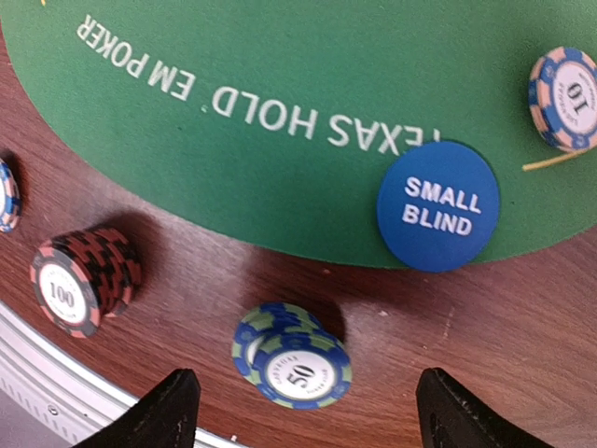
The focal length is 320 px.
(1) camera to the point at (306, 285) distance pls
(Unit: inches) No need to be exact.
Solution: 5 inches
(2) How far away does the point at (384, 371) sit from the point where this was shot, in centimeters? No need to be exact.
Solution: 13 centimeters
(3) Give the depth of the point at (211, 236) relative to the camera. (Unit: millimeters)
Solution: 123 millimeters
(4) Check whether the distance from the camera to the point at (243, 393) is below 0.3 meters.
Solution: yep
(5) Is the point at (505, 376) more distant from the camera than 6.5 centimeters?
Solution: yep
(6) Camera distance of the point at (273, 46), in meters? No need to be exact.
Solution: 0.10 meters
